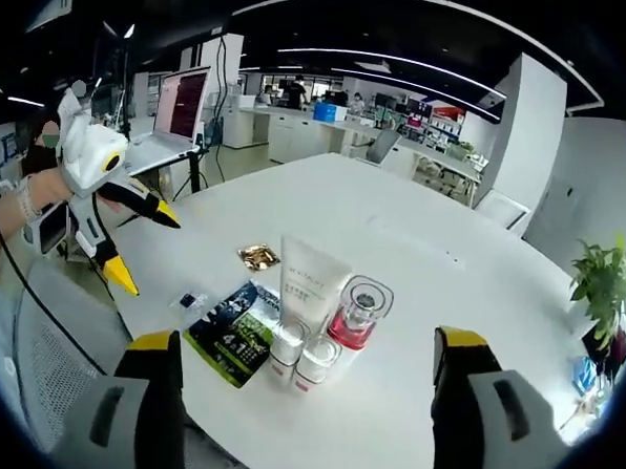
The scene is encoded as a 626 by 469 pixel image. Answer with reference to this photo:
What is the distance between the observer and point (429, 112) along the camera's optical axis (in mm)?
3713

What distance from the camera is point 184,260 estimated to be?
0.362m

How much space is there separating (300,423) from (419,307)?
0.282 meters

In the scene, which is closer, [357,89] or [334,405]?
[334,405]

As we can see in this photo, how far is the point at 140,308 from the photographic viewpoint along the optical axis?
0.839 ft

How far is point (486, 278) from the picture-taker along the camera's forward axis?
1.489 feet

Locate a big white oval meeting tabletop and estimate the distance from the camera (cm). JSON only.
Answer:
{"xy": [415, 255], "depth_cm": 49.2}

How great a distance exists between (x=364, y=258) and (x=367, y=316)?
0.308 meters

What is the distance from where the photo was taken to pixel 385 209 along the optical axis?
26.45 inches

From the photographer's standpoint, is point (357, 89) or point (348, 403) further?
point (357, 89)

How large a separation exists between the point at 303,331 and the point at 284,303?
3.1cm

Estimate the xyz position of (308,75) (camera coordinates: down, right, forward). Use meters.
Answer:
(-4.284, -0.100, 4.833)

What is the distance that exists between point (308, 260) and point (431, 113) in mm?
5037

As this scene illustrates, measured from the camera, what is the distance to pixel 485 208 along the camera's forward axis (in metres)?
0.876

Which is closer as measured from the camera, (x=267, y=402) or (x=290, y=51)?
(x=267, y=402)

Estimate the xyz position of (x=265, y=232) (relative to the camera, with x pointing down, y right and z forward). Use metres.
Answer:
(-0.005, -0.104, 0.476)

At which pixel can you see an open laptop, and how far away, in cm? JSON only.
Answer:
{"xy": [173, 113], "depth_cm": 52.1}

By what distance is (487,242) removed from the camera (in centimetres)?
62.4

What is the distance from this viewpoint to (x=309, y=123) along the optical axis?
8.453 feet
